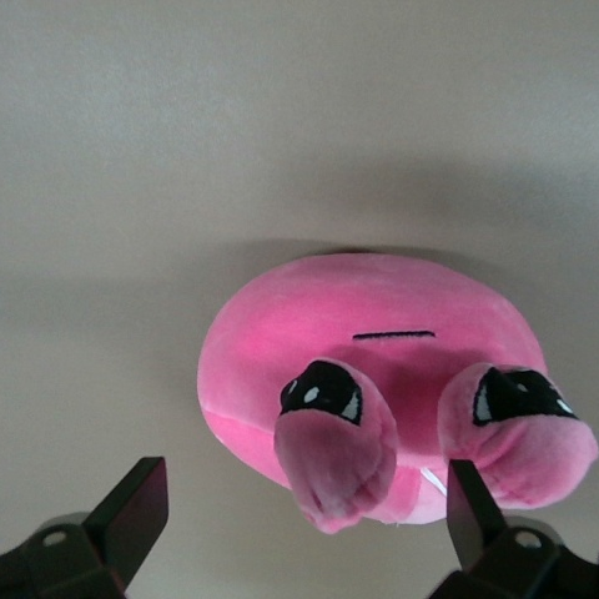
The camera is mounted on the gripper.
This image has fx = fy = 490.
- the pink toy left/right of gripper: right
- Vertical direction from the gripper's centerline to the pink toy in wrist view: up
